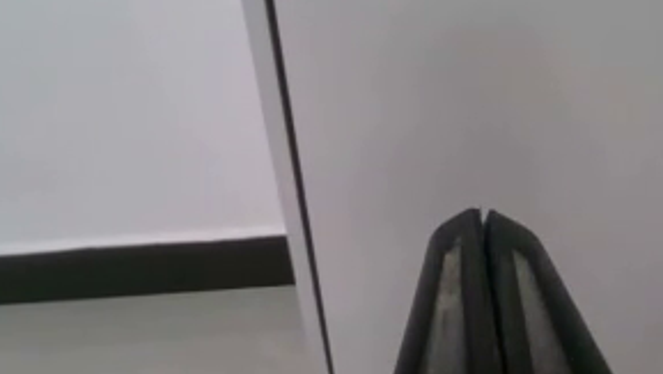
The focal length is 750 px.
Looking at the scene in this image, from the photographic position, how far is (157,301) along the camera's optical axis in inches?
28.19

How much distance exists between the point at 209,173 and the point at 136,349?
17.9 cm

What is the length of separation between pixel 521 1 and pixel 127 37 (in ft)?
1.181

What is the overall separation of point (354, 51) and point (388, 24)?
1.7 centimetres

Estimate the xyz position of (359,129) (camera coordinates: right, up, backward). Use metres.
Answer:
(0.012, 0.024, -0.319)

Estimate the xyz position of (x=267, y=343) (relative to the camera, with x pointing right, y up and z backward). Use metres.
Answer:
(-0.058, -0.141, -0.673)

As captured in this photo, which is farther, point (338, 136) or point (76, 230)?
point (76, 230)

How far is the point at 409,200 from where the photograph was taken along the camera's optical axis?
346 mm

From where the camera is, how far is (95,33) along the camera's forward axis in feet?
1.858

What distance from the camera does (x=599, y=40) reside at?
292mm

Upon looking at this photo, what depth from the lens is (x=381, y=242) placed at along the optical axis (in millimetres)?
361

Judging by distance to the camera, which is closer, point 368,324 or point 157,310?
point 368,324

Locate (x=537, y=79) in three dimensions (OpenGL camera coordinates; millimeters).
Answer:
(84, 44, -303)

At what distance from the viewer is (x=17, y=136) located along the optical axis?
623 mm

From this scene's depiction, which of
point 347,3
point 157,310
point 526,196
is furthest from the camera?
point 157,310

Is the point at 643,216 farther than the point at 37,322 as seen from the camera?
No

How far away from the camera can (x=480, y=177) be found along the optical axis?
0.337 m

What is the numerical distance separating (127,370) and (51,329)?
90 millimetres

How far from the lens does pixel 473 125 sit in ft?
1.044

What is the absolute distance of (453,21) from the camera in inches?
11.31

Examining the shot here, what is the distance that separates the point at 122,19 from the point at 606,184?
0.368 meters

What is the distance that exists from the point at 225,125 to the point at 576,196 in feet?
1.102

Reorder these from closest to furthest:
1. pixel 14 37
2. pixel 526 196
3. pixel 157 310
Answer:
pixel 526 196, pixel 14 37, pixel 157 310
